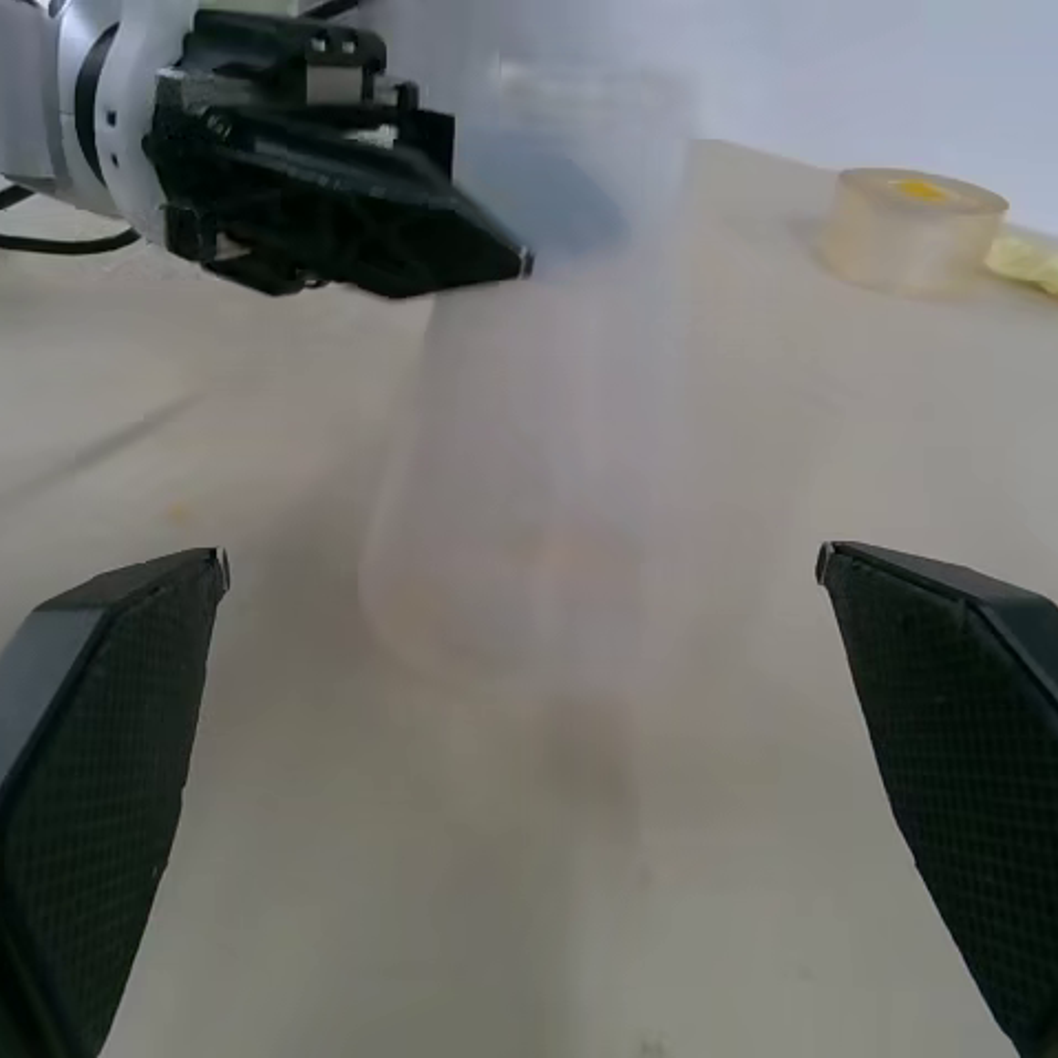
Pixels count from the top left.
1. More than 57mm wide: is that true of the tape roll @ <908, 230>? Reply YES or NO.
YES
2. Camera distance of the tape roll @ <908, 230> in mm? Tell me briefly.
It's about 484mm away.
